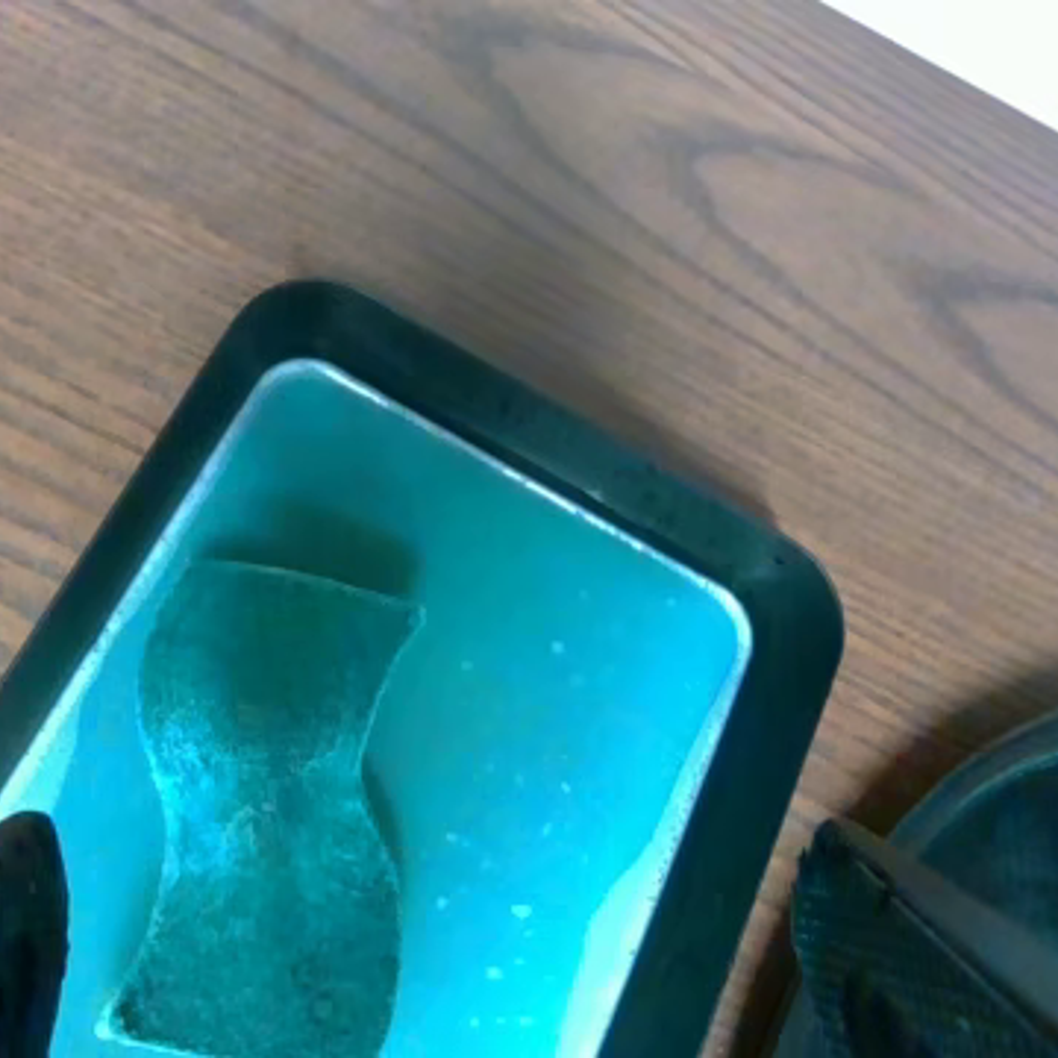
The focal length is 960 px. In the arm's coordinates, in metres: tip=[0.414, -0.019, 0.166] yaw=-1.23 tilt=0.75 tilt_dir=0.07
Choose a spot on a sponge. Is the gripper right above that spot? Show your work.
Sponge: at (257, 794)
Where the gripper would land: (284, 820)
Offset right in the picture ≈ -0.007 m
Offset up in the picture ≈ 0.006 m
Picture right, in the arm's axes = (cos(yaw), sin(yaw)) = (cos(-1.23), sin(-1.23)) = (0.334, -0.942)
Picture up, in the arm's axes = (-sin(yaw), cos(yaw)) = (0.942, 0.334)
Move = offset right × picture right + offset up × picture up = -0.007 × (0.334, -0.942) + 0.006 × (0.942, 0.334) = (0.003, 0.009) m
Goal = tip + move = (0.414, -0.019) + (0.003, 0.009) = (0.417, -0.010) m
Distance to move = √(0.003² + 0.009²) = 0.009 m
Lined up (within 0.02 m)? 0.009 < 0.02, so yes
